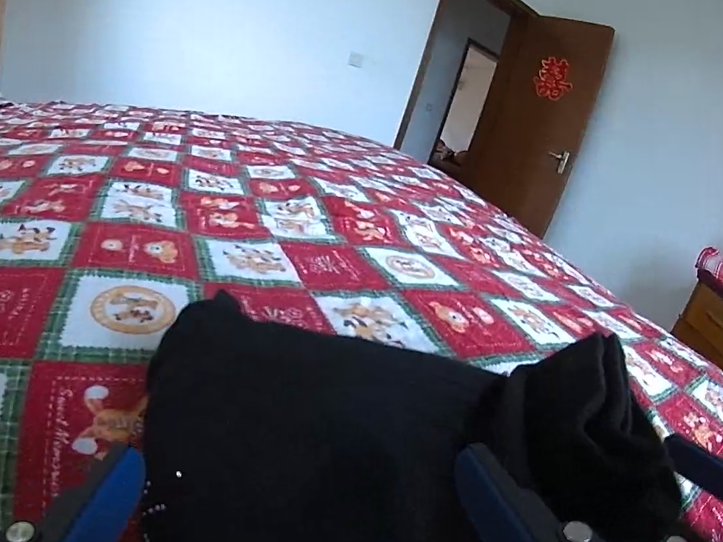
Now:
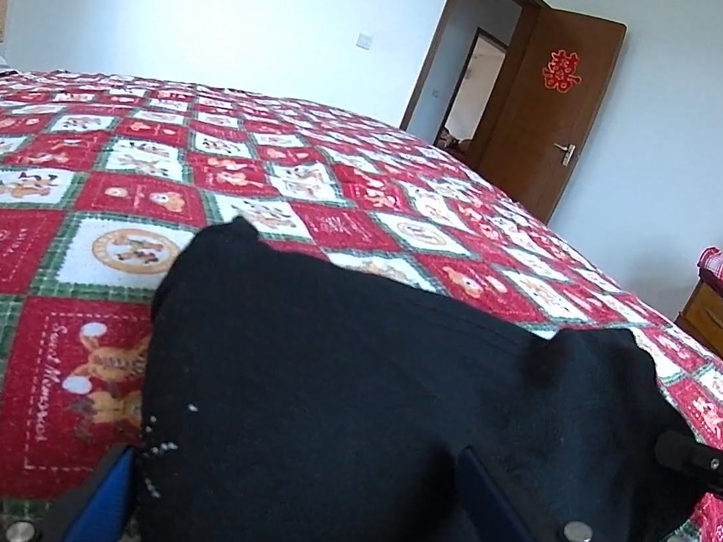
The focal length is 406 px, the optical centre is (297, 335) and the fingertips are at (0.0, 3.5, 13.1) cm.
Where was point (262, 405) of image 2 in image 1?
[247, 467]
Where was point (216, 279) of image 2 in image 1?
[202, 353]
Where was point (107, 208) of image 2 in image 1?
[103, 264]
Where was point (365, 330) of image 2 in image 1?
[337, 397]
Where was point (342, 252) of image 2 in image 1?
[331, 295]
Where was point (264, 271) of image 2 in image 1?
[245, 344]
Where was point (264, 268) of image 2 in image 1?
[246, 340]
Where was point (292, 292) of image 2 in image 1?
[271, 364]
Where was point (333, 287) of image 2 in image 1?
[311, 352]
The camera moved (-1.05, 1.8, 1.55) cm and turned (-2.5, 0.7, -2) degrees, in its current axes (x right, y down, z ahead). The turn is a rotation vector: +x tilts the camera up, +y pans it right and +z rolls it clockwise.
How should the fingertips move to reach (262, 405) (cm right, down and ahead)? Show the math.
Same point in image 1: (247, 467)
Lens distortion: too large to triangulate
Estimated depth ≈ 10.7 cm
Right of the camera = (x - centre x) * depth / focal length = (262 - 297) * 10.7 / 406 = -0.9 cm
Down from the camera = (y - centre y) * depth / focal length = (405 - 335) * 10.7 / 406 = 1.8 cm
From the fingertips = (right, down, depth) - fingertips = (-0.9, 1.8, 10.7) - (0.0, 3.5, 13.1) = (-0.9, -1.7, -2.4) cm
Between the fingers? no
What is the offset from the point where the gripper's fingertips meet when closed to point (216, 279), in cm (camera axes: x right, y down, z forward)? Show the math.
Same point in image 1: (202, 353)
Lens distortion: small
With the camera's turn undone = (202, 353) rotated by (2.5, -0.7, 2) degrees = (197, 332)
Shift in y = 332 - 279 = 53 px
Pixels from centre = 332 - 335 = -3 px
Depth = (focal length * move down - pixels from centre * move ahead) / shift = (406 * 1.8 - (-3) * 1.55) / 53 = (730.8 - (-4.65)) / 53 = 735.45 / 53 = 13.9 cm
Right of the camera = (x - centre x) * depth / focal length = (216 - 297) * 13.9 / 406 = -2.8 cm
Down from the camera = (y - centre y) * depth / focal length = (279 - 335) * 13.9 / 406 = -1.9 cm
From the fingertips = (right, down, depth) - fingertips = (-2.8, -1.9, 13.9) - (0.0, 3.5, 13.1) = (-2.8, -5.4, 0.8) cm
Between the fingers? no
